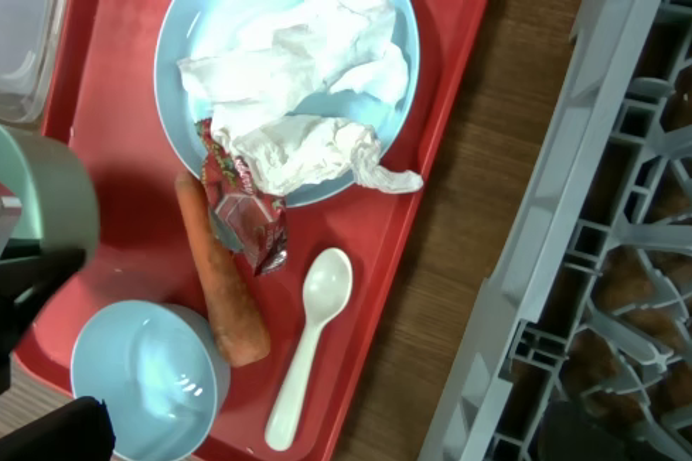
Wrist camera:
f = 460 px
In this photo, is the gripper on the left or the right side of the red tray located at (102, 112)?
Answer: right
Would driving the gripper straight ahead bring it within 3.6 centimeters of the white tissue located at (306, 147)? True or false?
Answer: true
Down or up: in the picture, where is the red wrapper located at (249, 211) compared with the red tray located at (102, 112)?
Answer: down
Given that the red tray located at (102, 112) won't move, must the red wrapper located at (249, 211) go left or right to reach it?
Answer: left
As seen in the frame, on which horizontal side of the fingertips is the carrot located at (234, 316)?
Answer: left
